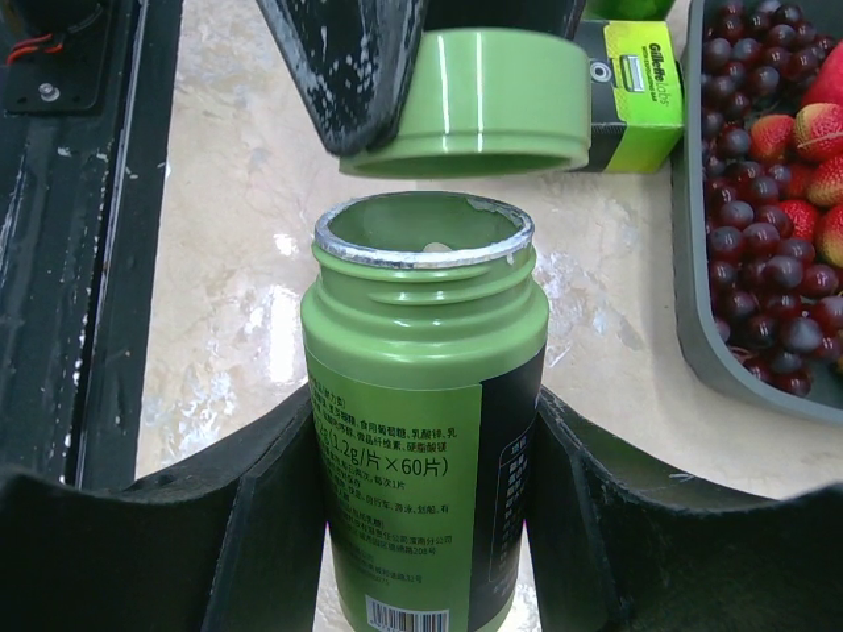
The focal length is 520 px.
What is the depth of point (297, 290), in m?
0.36
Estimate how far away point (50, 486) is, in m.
0.04
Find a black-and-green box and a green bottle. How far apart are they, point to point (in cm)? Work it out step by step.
Black-and-green box: at (636, 82), depth ≈ 36.4 cm
Green bottle: at (426, 310), depth ≈ 8.3 cm
Gap in the image plane ≈ 22.3 cm
Depth gap = 36.4 - 8.3 = 28.1 cm
Total distance = √(gap in the image plane² + depth gap²) = √(22.3² + 28.1²) = 35.9 cm
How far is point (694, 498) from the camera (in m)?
0.07
